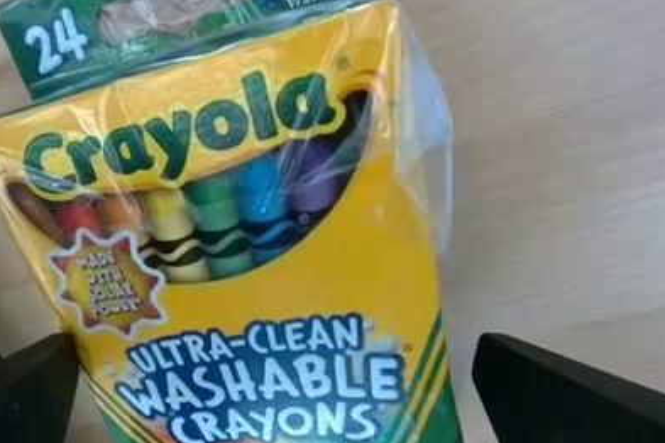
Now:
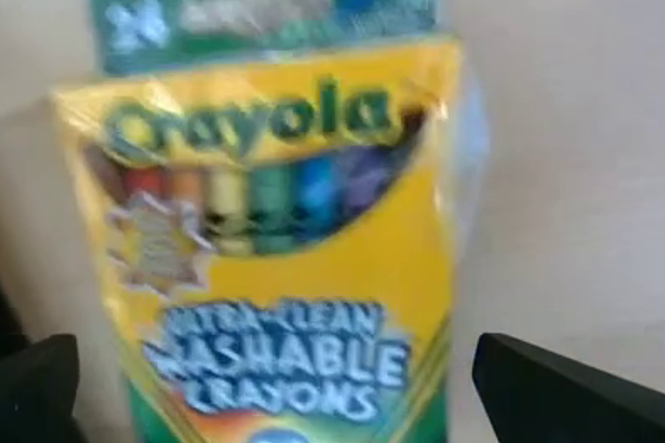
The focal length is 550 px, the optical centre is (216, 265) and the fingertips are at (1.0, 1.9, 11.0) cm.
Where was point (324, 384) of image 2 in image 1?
[314, 406]
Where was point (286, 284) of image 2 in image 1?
[252, 306]
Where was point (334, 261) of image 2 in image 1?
[299, 275]
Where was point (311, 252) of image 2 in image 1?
[273, 269]
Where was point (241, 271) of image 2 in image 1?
[200, 298]
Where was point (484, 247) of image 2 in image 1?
[473, 239]
